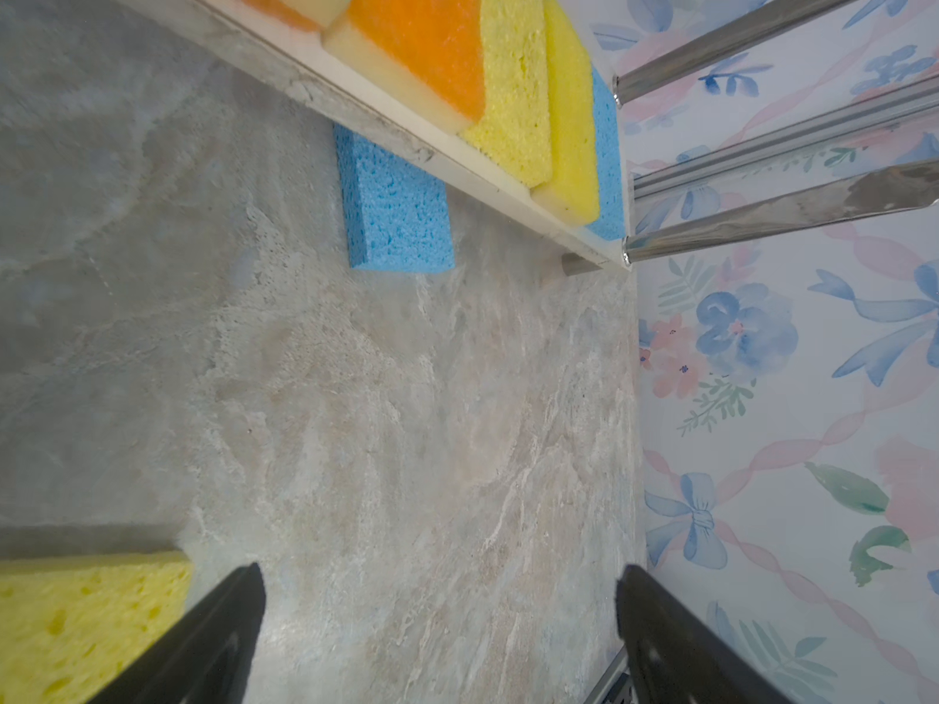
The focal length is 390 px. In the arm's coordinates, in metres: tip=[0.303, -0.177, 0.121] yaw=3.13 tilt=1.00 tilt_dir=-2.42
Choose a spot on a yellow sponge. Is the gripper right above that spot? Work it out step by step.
Yellow sponge: at (23, 632)
Going straight down, the gripper lands at: (234, 516)
Offset right in the image ~ -0.061 m
Offset up in the image ~ -0.017 m
Image right, in the arm's axes = (cos(yaw), sin(yaw)) = (cos(3.13), sin(3.13)) = (-1.000, 0.012)
Image up, in the arm's axes = (-sin(yaw), cos(yaw)) = (-0.012, -1.000)
Move = offset right * image right + offset up * image up = -0.061 * (-1.000, 0.012) + (-0.017) * (-0.012, -1.000) = (0.061, 0.016) m
New position = tip + move = (0.303, -0.177) + (0.061, 0.016) = (0.364, -0.161) m
Length of the move = sqrt(0.061**2 + 0.016**2) = 0.063 m
Lined up (within 0.02 m)? 0.063 >= 0.02, so no
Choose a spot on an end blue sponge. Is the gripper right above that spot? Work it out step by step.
End blue sponge: at (395, 201)
Going straight down, the gripper lands at: (234, 516)
Offset right in the image ~ 0.072 m
Offset up in the image ~ 0.154 m
Image right, in the arm's axes = (cos(yaw), sin(yaw)) = (cos(3.13), sin(3.13)) = (-1.000, 0.012)
Image up, in the arm's axes = (-sin(yaw), cos(yaw)) = (-0.012, -1.000)
Move = offset right * image right + offset up * image up = 0.072 * (-1.000, 0.012) + 0.154 * (-0.012, -1.000) = (-0.074, -0.153) m
New position = tip + move = (0.303, -0.177) + (-0.074, -0.153) = (0.229, -0.330) m
Length of the move = sqrt((-0.074)**2 + (-0.153)**2) = 0.170 m
Lined up (within 0.02 m)? 0.170 >= 0.02, so no
